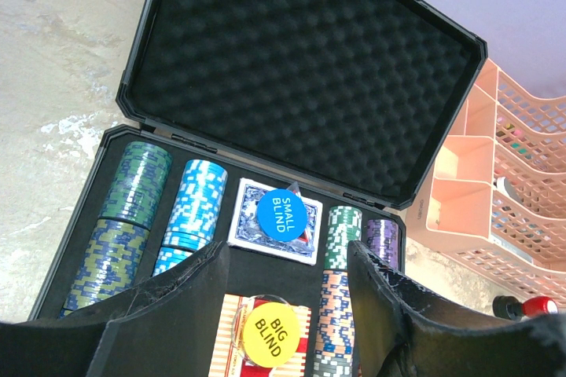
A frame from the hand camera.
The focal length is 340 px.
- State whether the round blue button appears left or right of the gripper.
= left
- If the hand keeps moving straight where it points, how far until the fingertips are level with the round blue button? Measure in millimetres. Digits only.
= 117
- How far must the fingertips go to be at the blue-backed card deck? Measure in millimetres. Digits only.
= 165
